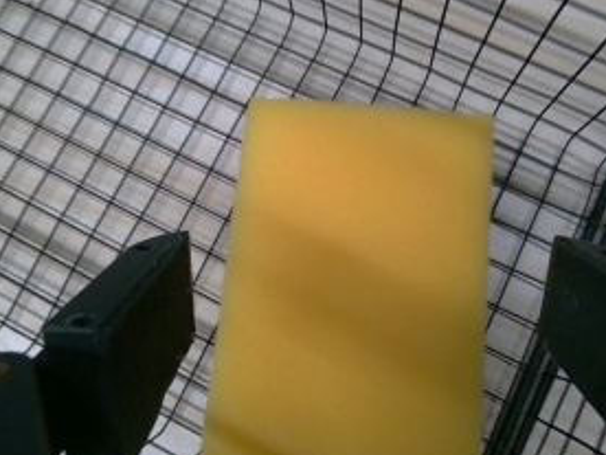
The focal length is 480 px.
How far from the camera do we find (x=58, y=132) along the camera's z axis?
0.179 metres

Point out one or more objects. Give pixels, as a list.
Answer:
- sponge (361, 324)

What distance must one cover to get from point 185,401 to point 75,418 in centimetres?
9.5

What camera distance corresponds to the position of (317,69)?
17.3 centimetres

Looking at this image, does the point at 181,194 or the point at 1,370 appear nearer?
the point at 1,370

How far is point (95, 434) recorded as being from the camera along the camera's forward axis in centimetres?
6.7

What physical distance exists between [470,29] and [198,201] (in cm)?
11.6

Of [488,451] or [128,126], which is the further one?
[128,126]

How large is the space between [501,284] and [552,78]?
0.251 ft

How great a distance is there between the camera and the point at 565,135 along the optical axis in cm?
16.4

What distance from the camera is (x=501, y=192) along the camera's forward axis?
161 millimetres

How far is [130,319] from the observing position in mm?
71

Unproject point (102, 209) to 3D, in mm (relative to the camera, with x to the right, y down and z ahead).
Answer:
(-71, -6, 170)

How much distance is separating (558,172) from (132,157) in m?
0.151

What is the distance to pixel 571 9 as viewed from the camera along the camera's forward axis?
17.0 cm

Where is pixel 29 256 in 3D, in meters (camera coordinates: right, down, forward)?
(-0.096, 0.010, 0.170)

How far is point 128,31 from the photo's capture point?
0.604 ft

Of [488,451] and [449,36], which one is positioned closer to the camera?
[488,451]
